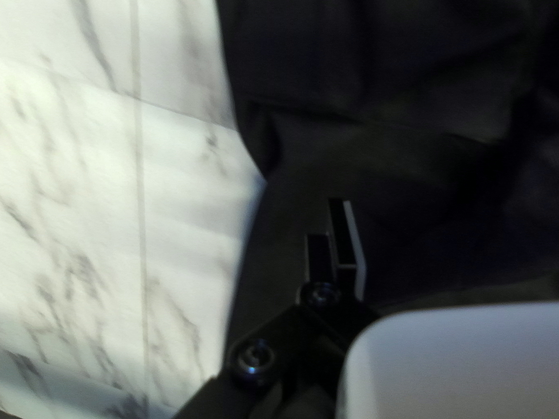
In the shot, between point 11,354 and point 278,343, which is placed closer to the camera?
point 278,343

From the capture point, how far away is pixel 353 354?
0.253 ft

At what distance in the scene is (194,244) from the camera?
0.896 ft

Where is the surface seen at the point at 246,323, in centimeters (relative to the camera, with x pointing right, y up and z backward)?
(-2.3, -7.8, -29.0)

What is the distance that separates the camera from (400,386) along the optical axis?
68mm

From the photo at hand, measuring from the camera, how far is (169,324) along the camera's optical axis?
1.079 feet

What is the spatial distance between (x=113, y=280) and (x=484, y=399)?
0.296 m

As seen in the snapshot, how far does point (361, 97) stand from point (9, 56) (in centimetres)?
18.7

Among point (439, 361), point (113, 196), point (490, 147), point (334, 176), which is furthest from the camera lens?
point (113, 196)

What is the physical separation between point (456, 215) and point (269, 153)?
0.304 ft

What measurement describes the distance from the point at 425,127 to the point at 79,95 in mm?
178

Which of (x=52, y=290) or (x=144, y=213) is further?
(x=52, y=290)

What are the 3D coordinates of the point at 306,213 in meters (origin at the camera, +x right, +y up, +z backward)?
(0.014, -0.002, -0.218)

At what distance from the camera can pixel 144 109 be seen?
22.5 centimetres

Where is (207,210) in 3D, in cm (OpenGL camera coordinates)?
(-4.2, -0.1, -25.4)

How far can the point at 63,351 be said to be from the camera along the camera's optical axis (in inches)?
15.59

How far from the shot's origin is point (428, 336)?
75 millimetres

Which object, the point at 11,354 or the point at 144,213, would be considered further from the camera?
the point at 11,354

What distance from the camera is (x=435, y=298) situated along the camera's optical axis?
0.217m

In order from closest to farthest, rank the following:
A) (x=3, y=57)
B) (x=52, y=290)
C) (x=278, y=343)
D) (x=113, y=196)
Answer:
(x=278, y=343) → (x=3, y=57) → (x=113, y=196) → (x=52, y=290)

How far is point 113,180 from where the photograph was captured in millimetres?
259

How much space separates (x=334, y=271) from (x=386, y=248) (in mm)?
117

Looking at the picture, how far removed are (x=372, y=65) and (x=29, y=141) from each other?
209mm
